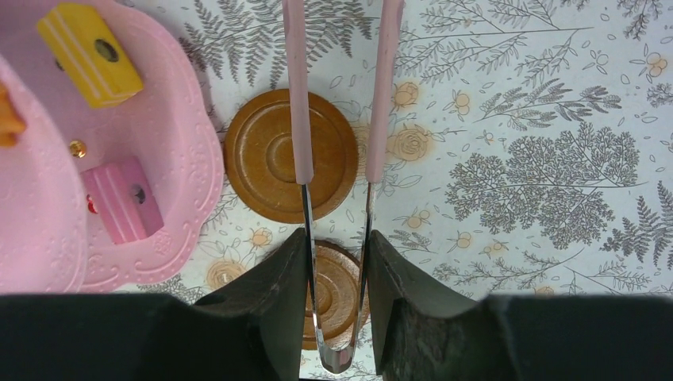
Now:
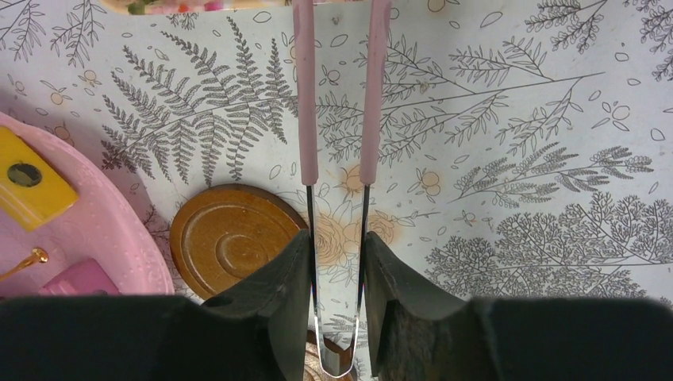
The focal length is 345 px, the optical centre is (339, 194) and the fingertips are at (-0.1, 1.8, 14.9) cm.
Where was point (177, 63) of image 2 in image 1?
out of view
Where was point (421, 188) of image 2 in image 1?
[454, 107]
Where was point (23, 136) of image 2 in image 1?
[107, 19]
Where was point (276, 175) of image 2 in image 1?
[336, 85]
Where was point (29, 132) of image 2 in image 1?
[119, 14]
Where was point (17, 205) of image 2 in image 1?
[92, 77]
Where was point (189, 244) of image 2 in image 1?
[243, 143]
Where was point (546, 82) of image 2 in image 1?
[554, 30]
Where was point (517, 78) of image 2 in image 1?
[535, 24]
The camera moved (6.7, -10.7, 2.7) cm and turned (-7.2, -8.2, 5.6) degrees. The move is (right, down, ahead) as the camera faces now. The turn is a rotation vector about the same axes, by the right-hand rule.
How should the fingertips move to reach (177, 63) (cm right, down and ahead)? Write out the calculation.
Same point in image 1: out of view, so can't triangulate
Depth by eye ≈ 20.8 cm
Right of the camera ≈ -9.9 cm
Down from the camera ≈ -8.0 cm
Offset = (right, down, depth) - fingertips = (-9.9, -8.0, 20.8) - (-0.1, 1.8, 14.9) = (-9.8, -9.8, 5.9) cm
Is that point where the fingertips would close? no
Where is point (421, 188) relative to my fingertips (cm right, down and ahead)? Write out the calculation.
Same point in image 1: (454, 107)
Lens distortion: small
Corrected for the turn = (454, 107) rotated by (7.2, 8.2, -5.6) degrees = (506, 37)
Disparity in y = 37 - 188 = -151 px
Pixels from centre = 37 - 194 = -157 px
Depth = (focal length · move down - pixels from centre · move ahead) / disparity = (345 · (-10.7) - (-157) · 2.7) / (-151) = (-3691.5 - (-423.9)) / (-151) = -3267.6 / (-151) = 21.6 cm
Right of the camera = (x - centre x) · depth / focal length = (421 - 339) · 21.6 / 345 = 5.1 cm
Down from the camera = (y - centre y) · depth / focal length = (188 - 194) · 21.6 / 345 = -0.4 cm
Offset = (right, down, depth) - fingertips = (5.1, -0.4, 21.6) - (-0.1, 1.8, 14.9) = (5.2, -2.2, 6.7) cm
Is that point where the fingertips would close? no
